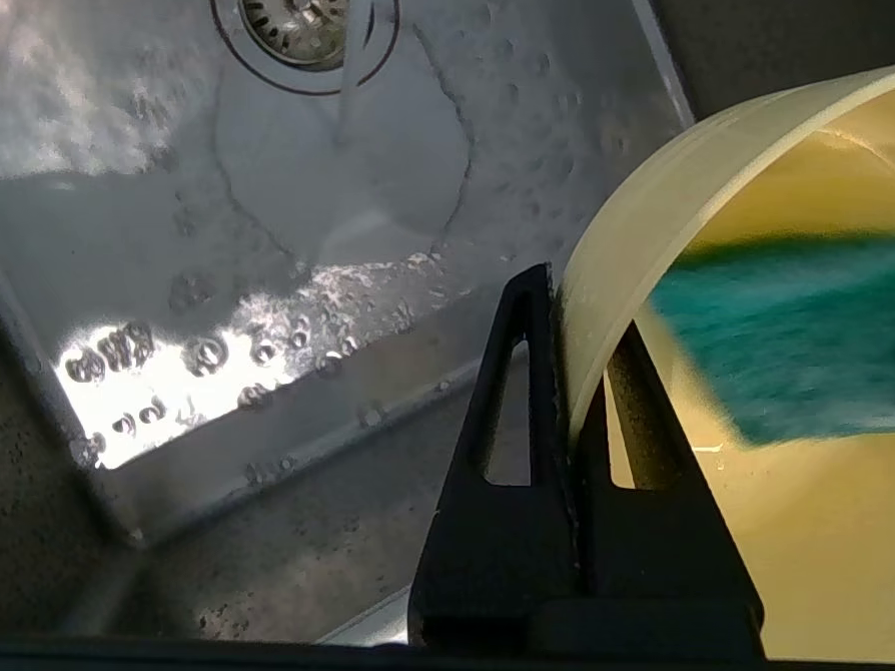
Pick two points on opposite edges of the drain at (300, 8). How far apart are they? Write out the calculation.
Real size ≈ 6.4 cm
Opposite edges: (241, 5), (347, 12)
Apparent size = √((347 − 241)² + (12 − 5)²) = 106 px
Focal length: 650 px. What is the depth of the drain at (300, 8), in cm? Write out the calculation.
Depth = focal length × real size / apparent size = 650 × 6.4 / 106 = 39.2 cm
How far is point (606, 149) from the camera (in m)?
0.469
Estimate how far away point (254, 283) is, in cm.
40.0
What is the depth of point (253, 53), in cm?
39.8
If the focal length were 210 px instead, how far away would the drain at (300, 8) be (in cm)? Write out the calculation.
Depth = focal length × real size / apparent size = 210 × 6.4 / 106 = 12.7 cm
